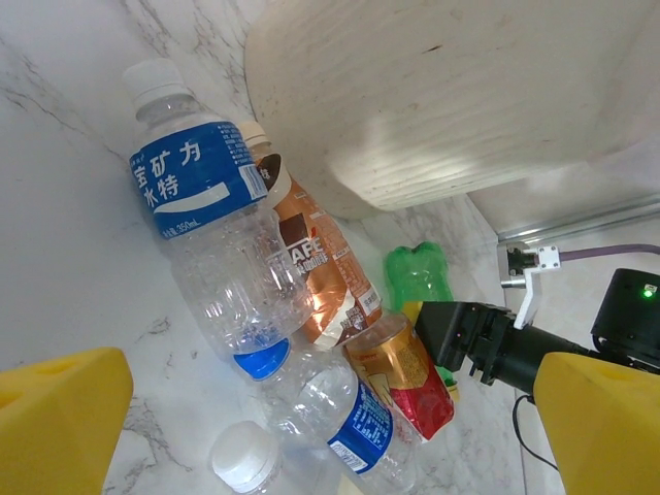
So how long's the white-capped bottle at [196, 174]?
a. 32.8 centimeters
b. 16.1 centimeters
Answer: b
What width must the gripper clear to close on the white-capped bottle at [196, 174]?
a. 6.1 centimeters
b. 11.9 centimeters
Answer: a
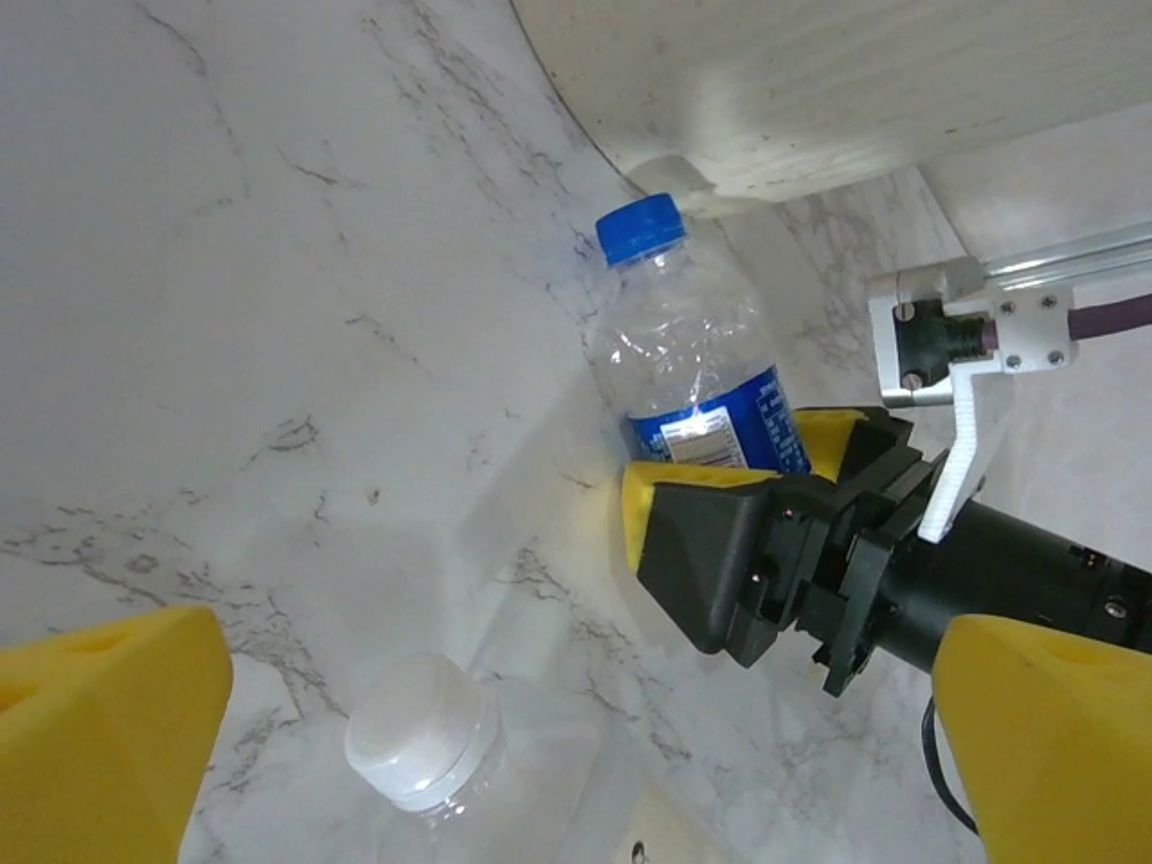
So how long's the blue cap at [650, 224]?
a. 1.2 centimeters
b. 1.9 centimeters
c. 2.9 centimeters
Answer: c
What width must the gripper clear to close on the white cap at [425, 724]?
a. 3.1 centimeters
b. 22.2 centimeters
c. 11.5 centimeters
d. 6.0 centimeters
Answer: a
